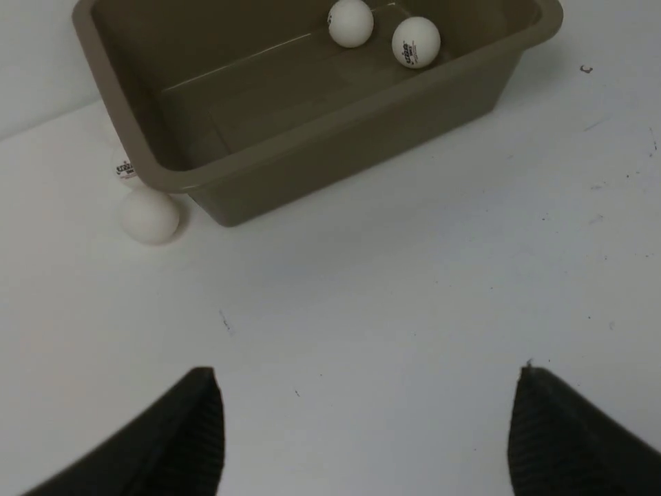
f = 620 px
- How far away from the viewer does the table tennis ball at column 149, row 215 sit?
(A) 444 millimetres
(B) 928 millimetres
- A
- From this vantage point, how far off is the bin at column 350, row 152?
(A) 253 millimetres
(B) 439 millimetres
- B
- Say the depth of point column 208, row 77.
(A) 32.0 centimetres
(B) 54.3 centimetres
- B
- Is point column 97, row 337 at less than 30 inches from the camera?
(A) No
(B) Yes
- B
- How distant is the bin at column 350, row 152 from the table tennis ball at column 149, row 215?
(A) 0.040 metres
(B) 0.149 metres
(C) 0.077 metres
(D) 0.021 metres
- B
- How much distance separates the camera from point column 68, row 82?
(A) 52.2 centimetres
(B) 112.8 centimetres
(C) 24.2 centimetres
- A
